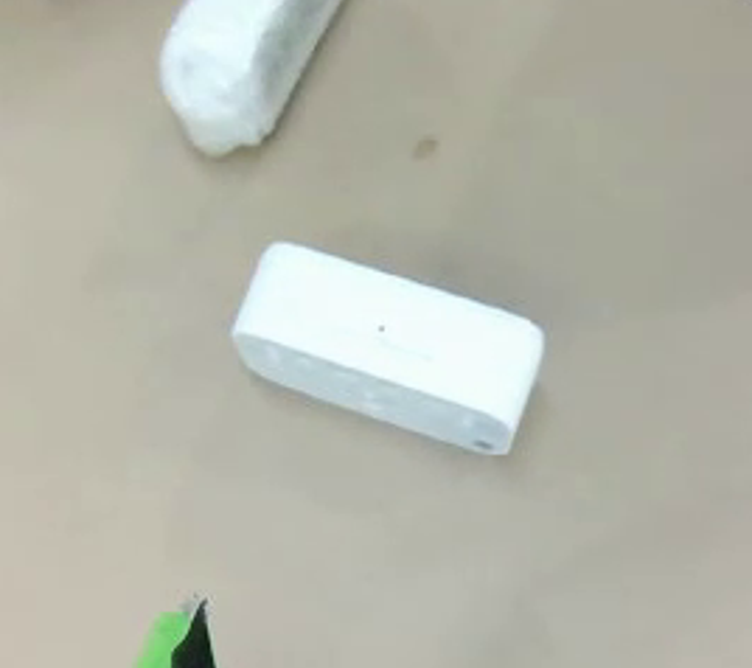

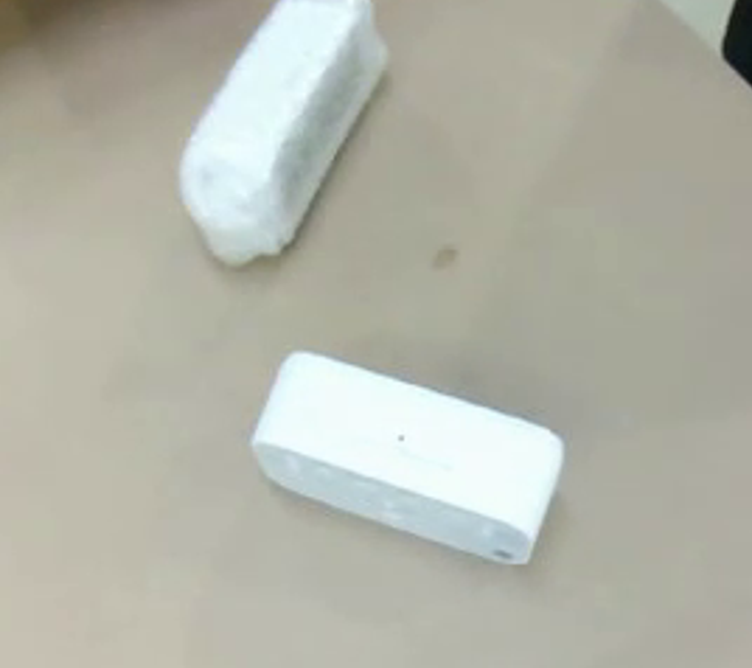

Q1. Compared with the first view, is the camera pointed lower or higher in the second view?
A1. higher

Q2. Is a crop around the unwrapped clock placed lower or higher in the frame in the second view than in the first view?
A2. lower

